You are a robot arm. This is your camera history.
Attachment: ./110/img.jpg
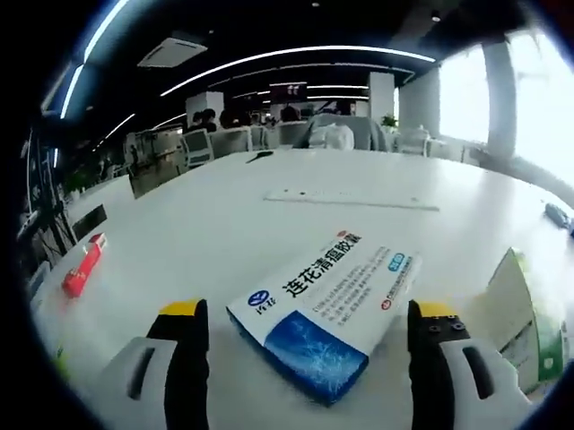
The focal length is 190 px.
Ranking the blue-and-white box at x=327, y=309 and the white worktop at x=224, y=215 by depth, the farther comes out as the white worktop.
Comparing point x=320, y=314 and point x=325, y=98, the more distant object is point x=325, y=98.
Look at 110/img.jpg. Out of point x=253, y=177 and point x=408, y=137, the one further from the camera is point x=408, y=137.
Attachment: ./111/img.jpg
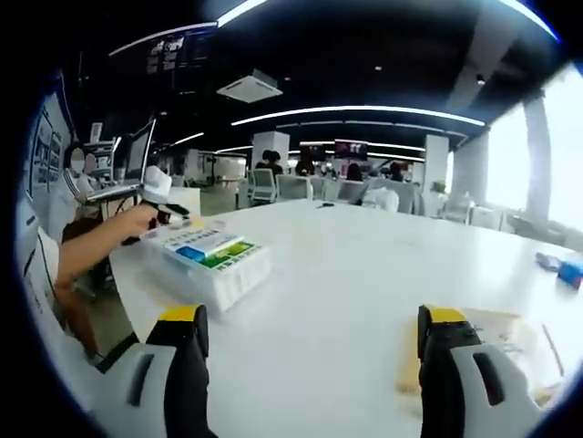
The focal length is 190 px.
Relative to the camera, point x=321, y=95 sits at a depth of 347.5 centimeters.
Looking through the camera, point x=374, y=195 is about 146.6 centimeters away.
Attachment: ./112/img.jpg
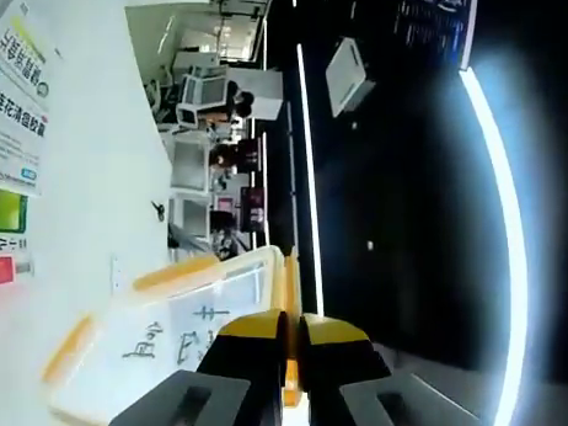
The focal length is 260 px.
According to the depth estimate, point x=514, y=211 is 117.5 centimeters from the camera.
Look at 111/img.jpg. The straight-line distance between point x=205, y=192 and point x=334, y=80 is 419.7 centimeters.
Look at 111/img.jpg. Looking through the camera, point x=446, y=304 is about 23.6 centimeters away.
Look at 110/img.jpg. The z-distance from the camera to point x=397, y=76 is 393.2 centimeters.
